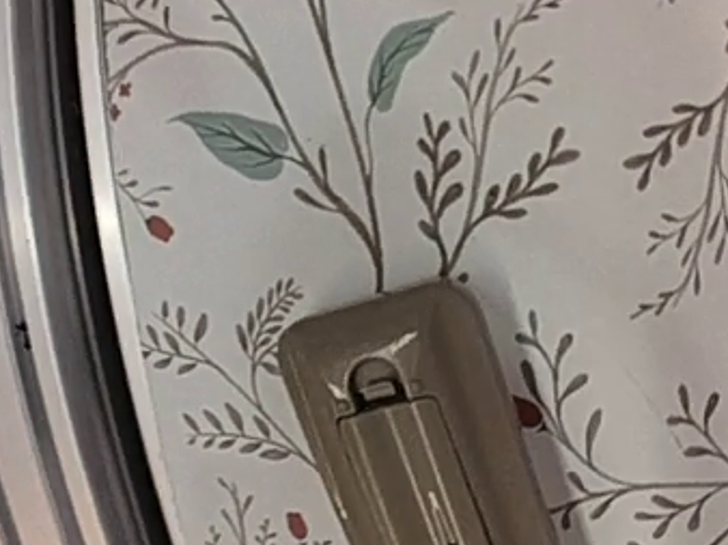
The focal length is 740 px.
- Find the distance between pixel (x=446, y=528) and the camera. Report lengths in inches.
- 6.2 inches
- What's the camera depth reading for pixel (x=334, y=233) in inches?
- 7.1 inches
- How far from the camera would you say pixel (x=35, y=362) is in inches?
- 8.5 inches
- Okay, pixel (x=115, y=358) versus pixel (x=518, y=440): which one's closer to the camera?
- pixel (x=518, y=440)
